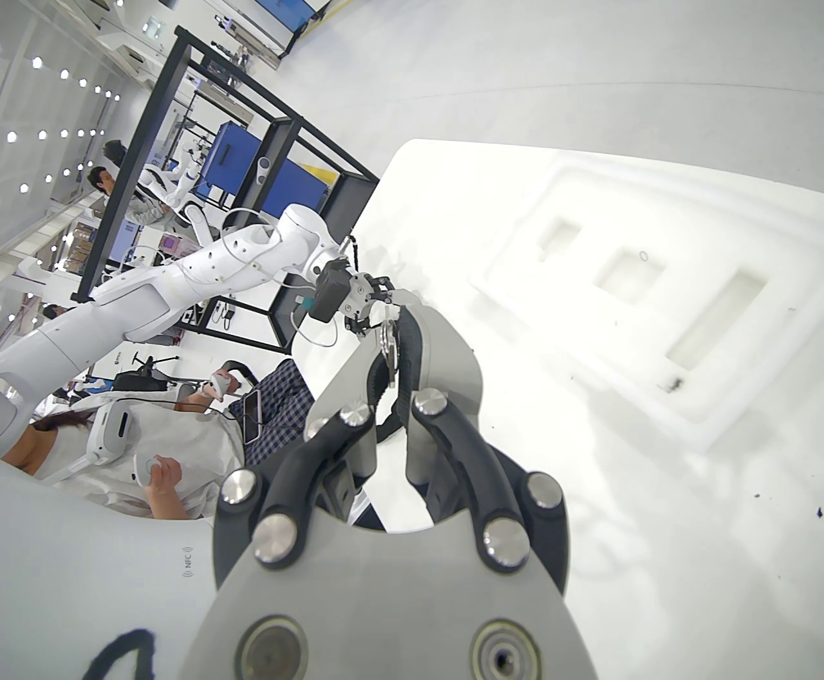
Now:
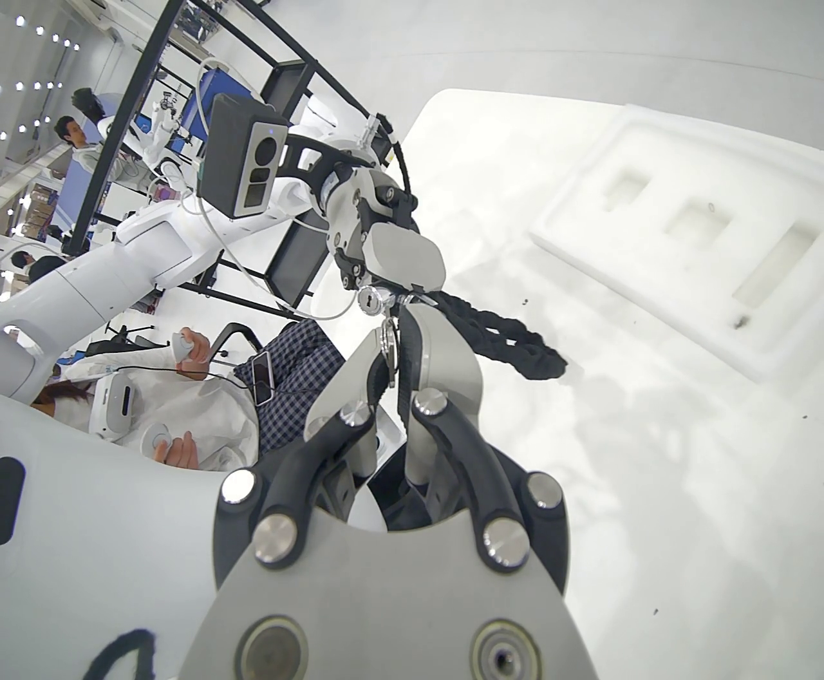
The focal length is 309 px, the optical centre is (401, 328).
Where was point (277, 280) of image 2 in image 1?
[279, 316]
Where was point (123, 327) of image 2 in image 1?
[149, 358]
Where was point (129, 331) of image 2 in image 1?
[155, 361]
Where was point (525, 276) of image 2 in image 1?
[472, 325]
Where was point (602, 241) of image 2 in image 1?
[536, 293]
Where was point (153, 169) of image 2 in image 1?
[178, 211]
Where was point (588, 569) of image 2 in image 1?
hidden
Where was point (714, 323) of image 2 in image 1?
[645, 385]
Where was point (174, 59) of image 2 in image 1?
[201, 111]
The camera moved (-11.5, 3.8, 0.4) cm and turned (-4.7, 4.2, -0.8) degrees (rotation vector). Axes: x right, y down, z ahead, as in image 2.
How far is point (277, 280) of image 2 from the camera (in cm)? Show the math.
In image 1: (279, 316)
Lens distortion: small
Corrected for the turn = (279, 316) rotated by (4.7, -4.2, 0.8) degrees = (251, 288)
Disparity in x = 251 − 277 = -26 px
Pixels from centre = 251 − 401 = -150 px
Depth = (focal length × move right − pixels from centre × move ahead) / disparity = (309 × (-11.5) − (-150) × 0.4) / (-26) = (-3553.5 − (-60)) / (-26) = -3493.5 / (-26) = 134.4 cm
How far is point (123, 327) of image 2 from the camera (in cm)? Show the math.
In image 1: (149, 358)
Lens distortion: too large to triangulate
Estimated depth ≈ 349.3 cm
